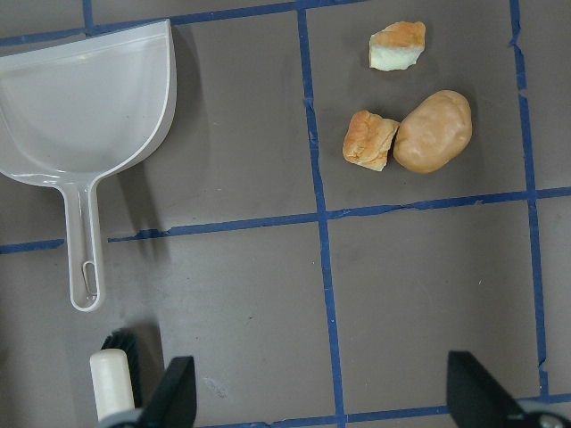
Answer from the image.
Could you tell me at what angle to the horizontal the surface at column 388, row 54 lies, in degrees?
55 degrees

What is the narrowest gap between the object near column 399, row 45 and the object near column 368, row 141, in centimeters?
5.4 centimetres

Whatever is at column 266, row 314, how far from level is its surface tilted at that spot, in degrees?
0 degrees

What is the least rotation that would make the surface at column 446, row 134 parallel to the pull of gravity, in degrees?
83 degrees

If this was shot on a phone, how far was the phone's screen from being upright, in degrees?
87 degrees

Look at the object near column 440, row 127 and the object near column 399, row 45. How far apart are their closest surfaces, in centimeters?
4.2 centimetres

